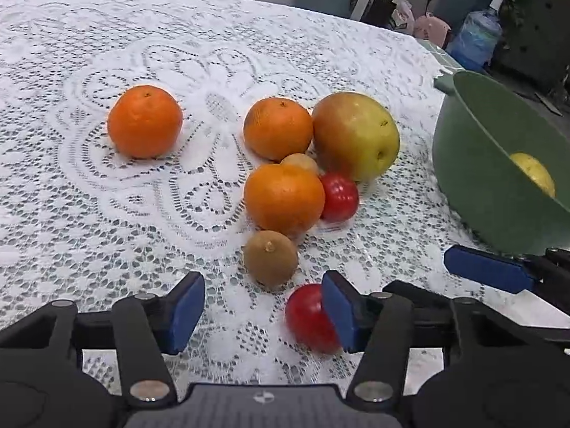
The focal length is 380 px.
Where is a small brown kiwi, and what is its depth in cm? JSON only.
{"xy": [271, 257], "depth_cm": 18.4}
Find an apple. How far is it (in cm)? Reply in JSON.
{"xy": [356, 134], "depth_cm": 24.1}
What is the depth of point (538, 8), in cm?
200.7
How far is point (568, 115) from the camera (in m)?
2.72
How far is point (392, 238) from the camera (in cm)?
25.1
